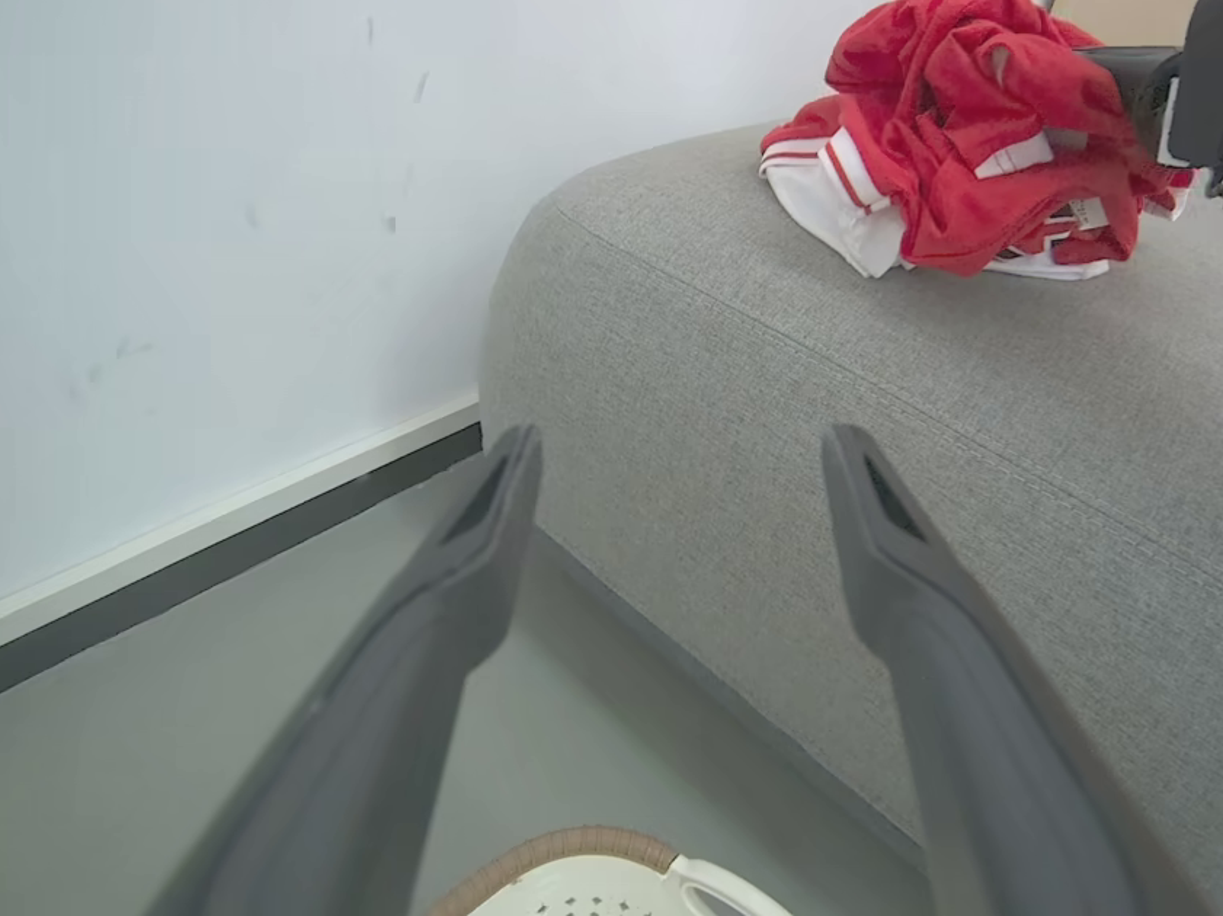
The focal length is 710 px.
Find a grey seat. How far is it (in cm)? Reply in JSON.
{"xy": [1164, 426], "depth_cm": 30.4}
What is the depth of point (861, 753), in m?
0.372
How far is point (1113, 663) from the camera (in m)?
0.281
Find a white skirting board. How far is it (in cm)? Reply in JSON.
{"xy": [124, 561], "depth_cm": 45.9}
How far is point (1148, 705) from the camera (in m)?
0.275
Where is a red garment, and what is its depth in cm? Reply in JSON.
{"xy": [957, 74], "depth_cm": 31.8}
